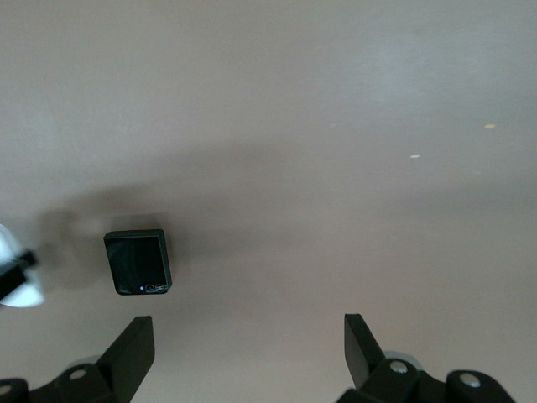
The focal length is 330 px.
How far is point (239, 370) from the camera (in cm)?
45.2
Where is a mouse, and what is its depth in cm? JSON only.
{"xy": [18, 280], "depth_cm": 39.3}
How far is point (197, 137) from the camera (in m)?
0.374
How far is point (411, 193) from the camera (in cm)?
37.3
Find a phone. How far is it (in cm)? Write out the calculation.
Location: (138, 263)
Opposite edges: (132, 230), (143, 294)
Size in pixels = √((143 - 132)² + (294 - 230)²) = 65 px
Physical size ≈ 8.5 cm
Depth = focal length × physical size / size in pixels = 330 × 8.5 / 65 = 43.2 cm
